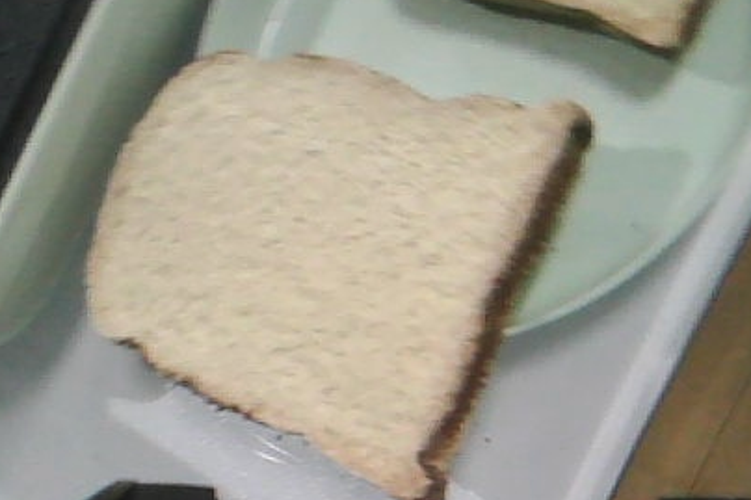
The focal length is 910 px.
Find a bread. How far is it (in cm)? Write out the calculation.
Position in the image: (318, 236)
Edge pixels: (245, 412), (383, 77)
Span in pixels = sqrt((383 - 245)^2 + (412 - 77)^2) = 362 px
Physical span ≈ 10.2 cm
Distance from the camera = focal length * physical span / span in pixels = 910 * 10.2 / 362 = 25.6 cm
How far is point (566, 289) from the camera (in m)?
0.25
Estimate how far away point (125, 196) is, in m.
0.28
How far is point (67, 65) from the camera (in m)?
0.28
